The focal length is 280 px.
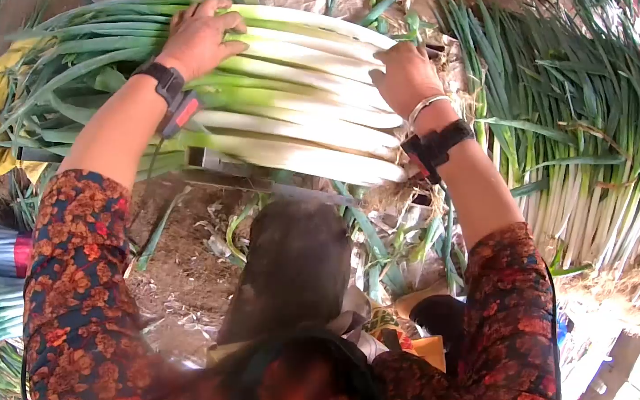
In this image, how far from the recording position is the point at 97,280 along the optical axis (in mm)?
142

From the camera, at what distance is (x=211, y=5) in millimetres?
278

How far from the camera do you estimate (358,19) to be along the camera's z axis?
0.705 meters

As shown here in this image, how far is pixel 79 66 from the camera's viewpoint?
0.791ft

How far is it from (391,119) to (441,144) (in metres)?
0.153

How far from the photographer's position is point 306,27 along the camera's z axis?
1.251 ft

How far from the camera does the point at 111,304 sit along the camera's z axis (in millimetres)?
143

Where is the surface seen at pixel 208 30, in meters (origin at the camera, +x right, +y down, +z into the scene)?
(-0.130, -0.209, 0.267)

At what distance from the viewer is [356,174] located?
0.423 metres

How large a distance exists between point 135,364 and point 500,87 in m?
1.012

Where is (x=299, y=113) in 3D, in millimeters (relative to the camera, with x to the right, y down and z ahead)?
(-28, -126, 383)

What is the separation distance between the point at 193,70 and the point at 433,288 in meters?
0.792

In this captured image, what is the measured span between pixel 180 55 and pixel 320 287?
30.2cm

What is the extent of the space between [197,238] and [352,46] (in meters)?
0.636

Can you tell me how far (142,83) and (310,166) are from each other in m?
0.260

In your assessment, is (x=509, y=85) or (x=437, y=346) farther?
(x=509, y=85)

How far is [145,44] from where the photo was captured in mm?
280

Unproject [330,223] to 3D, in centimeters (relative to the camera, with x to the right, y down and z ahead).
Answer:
(1.1, 2.4, 28.4)

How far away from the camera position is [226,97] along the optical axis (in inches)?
13.83
